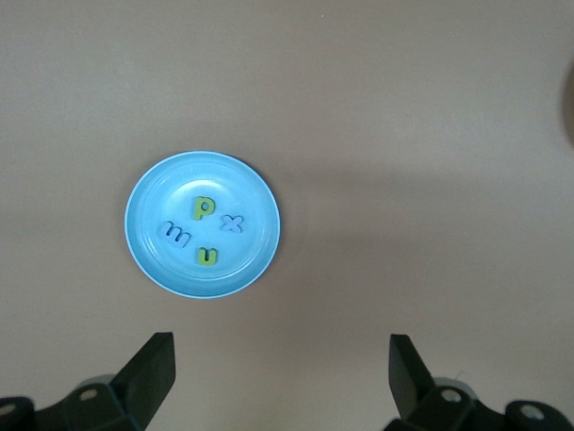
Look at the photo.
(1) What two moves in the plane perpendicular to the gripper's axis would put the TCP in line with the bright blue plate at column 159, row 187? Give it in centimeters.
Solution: left 18.0; up 7.2
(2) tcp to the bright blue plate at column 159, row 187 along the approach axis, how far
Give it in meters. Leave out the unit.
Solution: 0.321
